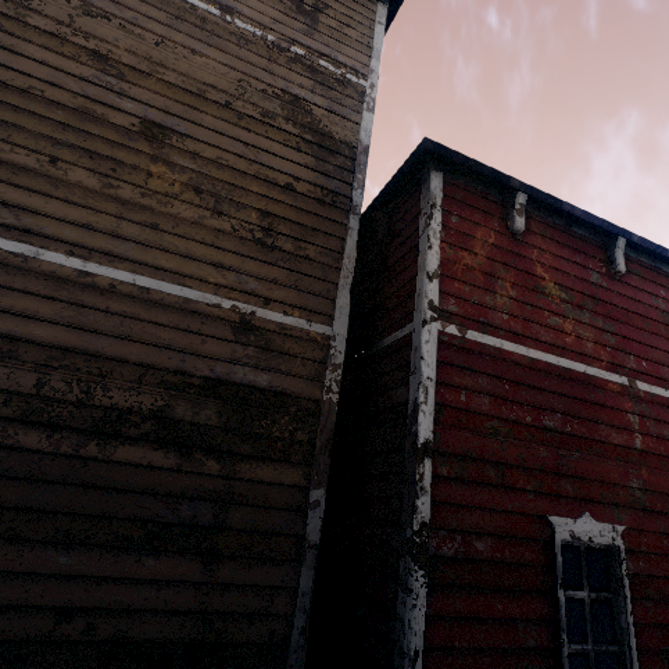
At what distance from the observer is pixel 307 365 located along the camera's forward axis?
191 inches

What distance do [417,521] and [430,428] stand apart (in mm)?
801

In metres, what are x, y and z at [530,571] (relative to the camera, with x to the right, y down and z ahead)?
(1.81, 2.17, 4.11)

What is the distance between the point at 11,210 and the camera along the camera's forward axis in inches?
166

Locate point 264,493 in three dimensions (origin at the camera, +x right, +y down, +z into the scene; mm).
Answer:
(-656, 1500, 4318)

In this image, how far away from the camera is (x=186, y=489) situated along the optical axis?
13.4 feet

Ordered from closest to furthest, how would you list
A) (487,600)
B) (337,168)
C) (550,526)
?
(487,600), (550,526), (337,168)

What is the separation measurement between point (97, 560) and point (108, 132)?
4.13 metres

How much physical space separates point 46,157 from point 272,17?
3.78 meters

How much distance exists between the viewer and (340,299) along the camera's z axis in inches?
205

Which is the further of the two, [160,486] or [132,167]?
[132,167]

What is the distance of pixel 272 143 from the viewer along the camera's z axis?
5.54 meters

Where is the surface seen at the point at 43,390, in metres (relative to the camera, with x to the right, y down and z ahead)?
(-2.45, 0.47, 3.89)

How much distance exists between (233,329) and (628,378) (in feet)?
15.7

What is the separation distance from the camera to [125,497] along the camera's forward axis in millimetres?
3901

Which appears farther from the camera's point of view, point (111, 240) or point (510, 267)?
point (510, 267)

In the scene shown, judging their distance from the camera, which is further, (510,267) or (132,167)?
(510,267)

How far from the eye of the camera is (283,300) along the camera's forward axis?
16.3 ft

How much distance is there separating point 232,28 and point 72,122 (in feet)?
8.54

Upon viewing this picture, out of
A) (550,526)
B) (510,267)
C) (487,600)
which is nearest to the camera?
(487,600)

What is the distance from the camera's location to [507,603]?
12.9ft

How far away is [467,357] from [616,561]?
8.41ft

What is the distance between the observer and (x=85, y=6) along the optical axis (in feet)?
16.8
